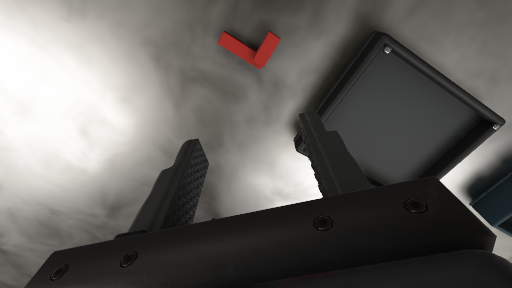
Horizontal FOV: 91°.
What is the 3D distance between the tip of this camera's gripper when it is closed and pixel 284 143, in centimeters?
13.2

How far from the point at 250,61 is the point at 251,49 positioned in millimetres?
10

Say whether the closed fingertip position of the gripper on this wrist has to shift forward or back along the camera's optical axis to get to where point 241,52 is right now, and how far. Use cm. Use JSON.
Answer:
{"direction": "forward", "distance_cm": 7.2}

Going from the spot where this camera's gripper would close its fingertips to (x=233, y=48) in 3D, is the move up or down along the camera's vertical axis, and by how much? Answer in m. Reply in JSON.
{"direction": "up", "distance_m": 0.083}

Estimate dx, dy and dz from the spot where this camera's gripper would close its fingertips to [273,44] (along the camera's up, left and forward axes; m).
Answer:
(0.083, -0.018, 0.061)

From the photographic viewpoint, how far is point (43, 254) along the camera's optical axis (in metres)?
0.375

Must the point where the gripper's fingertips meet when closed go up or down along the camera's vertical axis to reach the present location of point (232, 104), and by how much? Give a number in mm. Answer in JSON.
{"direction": "up", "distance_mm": 38}

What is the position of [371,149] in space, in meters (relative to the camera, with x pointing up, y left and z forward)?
(-0.006, -0.127, 0.278)

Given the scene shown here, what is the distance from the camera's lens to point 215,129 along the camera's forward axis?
0.901 feet

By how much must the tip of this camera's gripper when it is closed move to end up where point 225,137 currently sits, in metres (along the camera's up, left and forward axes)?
(0.005, 0.031, 0.123)

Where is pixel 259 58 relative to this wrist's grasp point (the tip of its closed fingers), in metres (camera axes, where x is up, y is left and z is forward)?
(0.073, -0.006, 0.067)

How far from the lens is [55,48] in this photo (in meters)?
0.234

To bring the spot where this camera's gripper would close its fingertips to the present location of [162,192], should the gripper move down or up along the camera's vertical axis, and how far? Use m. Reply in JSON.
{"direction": "down", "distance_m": 0.024}

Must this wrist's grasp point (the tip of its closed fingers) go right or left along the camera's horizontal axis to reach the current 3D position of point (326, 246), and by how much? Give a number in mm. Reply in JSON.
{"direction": "right", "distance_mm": 18}

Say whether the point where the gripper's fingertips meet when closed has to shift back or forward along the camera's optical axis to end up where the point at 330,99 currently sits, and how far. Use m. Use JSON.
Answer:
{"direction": "forward", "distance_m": 0.082}

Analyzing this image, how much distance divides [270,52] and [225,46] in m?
0.041

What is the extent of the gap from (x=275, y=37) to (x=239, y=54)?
0.117ft

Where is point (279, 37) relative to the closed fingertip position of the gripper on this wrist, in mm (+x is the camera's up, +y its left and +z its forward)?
(89, -23, 62)

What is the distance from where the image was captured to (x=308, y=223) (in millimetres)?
61

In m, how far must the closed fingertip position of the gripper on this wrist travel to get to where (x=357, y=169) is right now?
0.076
